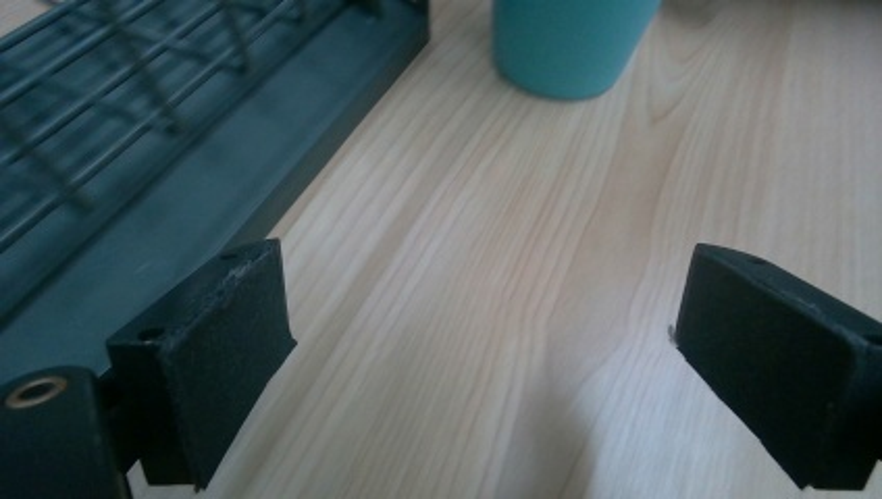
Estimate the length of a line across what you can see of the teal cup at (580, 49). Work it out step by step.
Real size ≈ 5.5 cm
Endpoints: (494, 49), (633, 49)
Apparent size = 633 - 494 = 139 px
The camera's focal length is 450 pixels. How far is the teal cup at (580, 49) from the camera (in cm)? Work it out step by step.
Depth = focal length × real size / apparent size = 450 × 5.5 / 139 = 17.8 cm
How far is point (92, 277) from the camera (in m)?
0.127
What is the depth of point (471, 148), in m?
0.176
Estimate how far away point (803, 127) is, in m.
0.188
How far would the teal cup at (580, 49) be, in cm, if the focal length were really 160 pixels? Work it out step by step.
Depth = focal length × real size / apparent size = 160 × 5.5 / 139 = 6.3 cm
